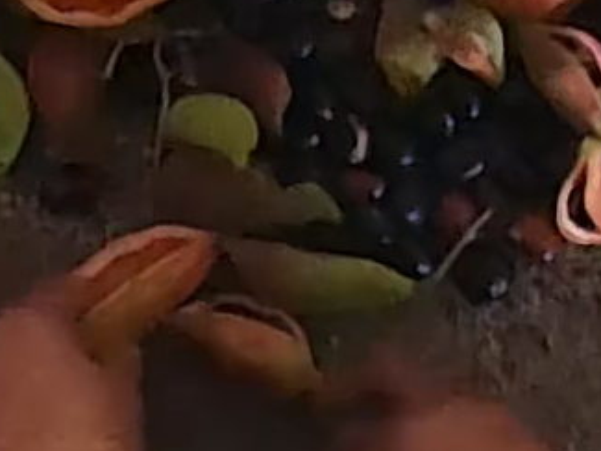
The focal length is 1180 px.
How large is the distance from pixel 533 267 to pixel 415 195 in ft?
0.20

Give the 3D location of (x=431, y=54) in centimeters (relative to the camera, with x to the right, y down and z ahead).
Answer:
(5.6, -7.3, 50.3)

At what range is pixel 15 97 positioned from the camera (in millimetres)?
498

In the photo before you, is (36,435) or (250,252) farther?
(250,252)

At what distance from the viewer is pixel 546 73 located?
0.49 m

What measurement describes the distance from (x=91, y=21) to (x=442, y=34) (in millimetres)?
144

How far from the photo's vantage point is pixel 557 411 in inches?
20.68

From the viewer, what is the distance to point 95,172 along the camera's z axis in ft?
1.70

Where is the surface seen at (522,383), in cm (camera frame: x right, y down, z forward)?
(9.9, 7.1, 52.6)

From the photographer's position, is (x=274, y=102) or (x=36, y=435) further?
(x=274, y=102)

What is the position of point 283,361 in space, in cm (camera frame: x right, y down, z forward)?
(-0.7, 5.6, 49.1)

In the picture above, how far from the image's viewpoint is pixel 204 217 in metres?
0.51

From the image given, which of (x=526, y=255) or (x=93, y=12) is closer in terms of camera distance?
(x=93, y=12)

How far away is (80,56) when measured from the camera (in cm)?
50.0

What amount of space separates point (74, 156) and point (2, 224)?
4.2cm

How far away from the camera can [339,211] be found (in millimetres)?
502

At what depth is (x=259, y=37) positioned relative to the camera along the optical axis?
0.51 metres

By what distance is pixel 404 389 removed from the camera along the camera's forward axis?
47.5 centimetres

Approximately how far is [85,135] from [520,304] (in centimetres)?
20.4

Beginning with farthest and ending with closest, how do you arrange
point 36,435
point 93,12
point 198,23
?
point 198,23
point 93,12
point 36,435

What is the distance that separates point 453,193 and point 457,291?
43 millimetres

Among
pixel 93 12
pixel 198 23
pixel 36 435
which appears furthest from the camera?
pixel 198 23

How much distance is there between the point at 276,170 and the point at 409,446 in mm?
132
